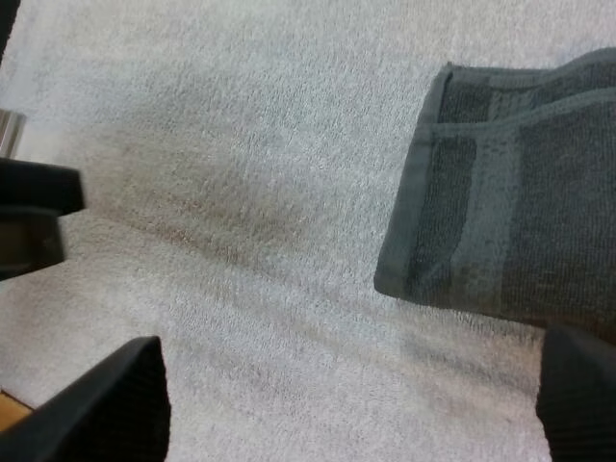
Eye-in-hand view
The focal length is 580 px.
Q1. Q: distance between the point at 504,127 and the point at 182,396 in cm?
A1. 30.8

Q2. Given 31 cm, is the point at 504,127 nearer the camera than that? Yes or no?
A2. no

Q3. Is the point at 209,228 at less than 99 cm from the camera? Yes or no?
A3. yes

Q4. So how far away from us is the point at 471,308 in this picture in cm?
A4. 37.2

